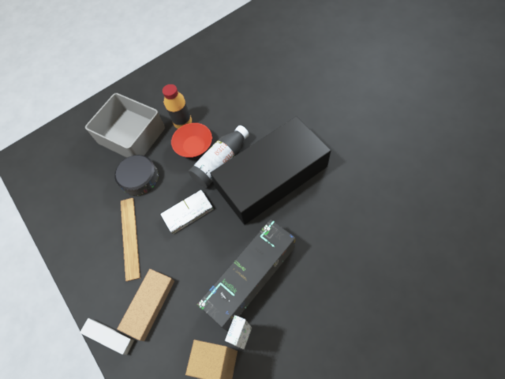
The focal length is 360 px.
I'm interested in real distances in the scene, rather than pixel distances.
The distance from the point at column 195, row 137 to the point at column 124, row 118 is 19.3cm.
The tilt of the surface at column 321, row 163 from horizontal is 90°.
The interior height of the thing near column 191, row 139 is 2.1cm.
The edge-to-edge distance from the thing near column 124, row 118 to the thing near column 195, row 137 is 4.7cm.
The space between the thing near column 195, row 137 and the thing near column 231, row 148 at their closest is 0.7cm.
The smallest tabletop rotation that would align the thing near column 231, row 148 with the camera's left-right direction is 51°.
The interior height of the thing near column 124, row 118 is 5.4cm.
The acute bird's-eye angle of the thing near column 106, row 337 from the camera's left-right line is 23°.
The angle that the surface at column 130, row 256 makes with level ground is 0°.
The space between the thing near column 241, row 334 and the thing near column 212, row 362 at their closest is 0.6cm.
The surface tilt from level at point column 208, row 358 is 0°.
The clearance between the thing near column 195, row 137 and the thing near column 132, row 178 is 5.2cm.
